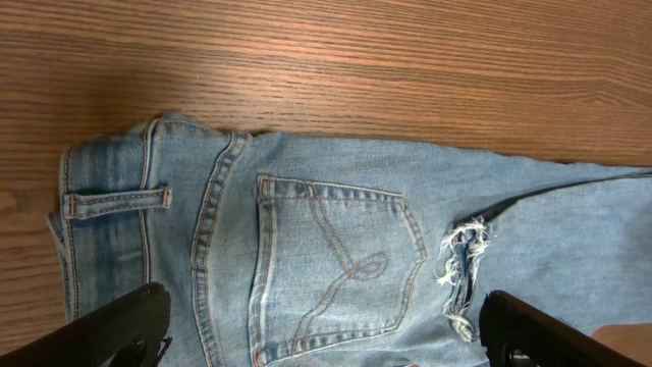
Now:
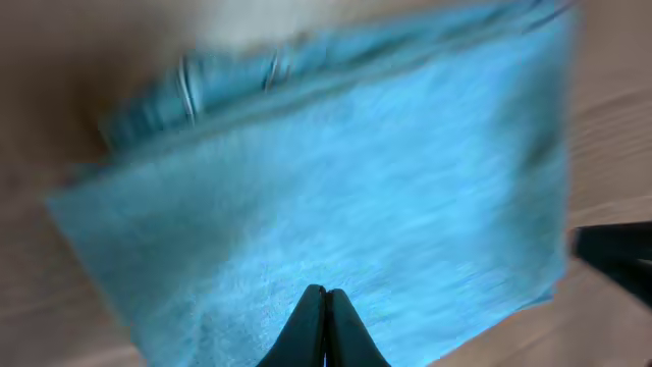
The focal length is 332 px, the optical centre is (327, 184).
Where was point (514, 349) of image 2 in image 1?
out of view
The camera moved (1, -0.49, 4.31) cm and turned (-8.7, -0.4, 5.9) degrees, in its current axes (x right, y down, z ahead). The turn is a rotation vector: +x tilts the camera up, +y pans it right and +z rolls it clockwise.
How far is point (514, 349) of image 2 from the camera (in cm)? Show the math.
Match in image 1: out of view, so can't triangulate
Depth ≈ 39.0 cm
